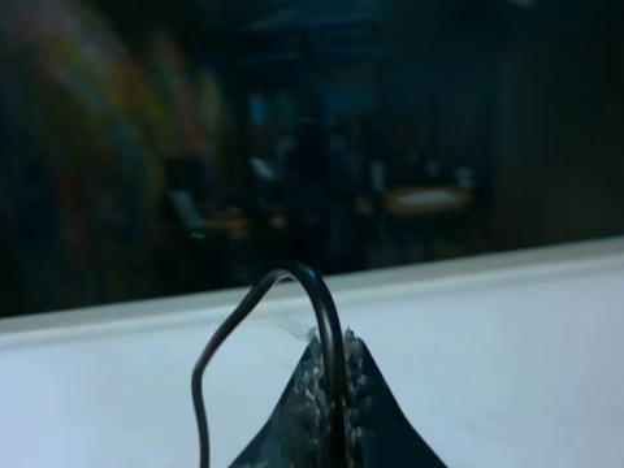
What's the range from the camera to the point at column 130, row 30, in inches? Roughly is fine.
21 inches
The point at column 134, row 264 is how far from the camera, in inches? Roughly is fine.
24 inches
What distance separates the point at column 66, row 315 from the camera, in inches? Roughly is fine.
23 inches
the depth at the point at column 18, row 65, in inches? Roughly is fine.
21 inches
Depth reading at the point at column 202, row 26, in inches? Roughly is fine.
21 inches
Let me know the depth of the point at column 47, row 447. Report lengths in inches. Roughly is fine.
24 inches
